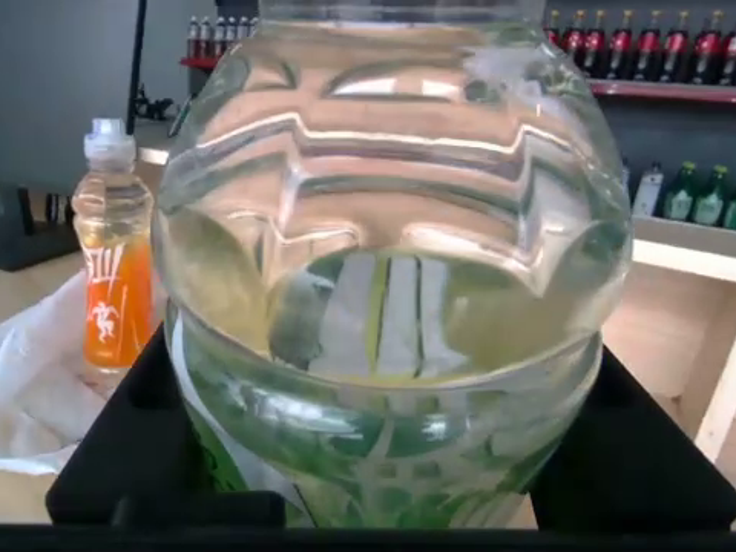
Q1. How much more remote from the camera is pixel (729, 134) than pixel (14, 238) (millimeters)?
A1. About 1040 millimeters

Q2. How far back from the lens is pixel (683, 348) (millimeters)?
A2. About 524 millimeters

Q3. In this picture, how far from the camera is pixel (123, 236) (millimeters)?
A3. About 409 millimeters

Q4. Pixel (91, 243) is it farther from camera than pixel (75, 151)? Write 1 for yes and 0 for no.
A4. 0

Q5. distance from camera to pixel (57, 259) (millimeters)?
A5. About 745 millimeters

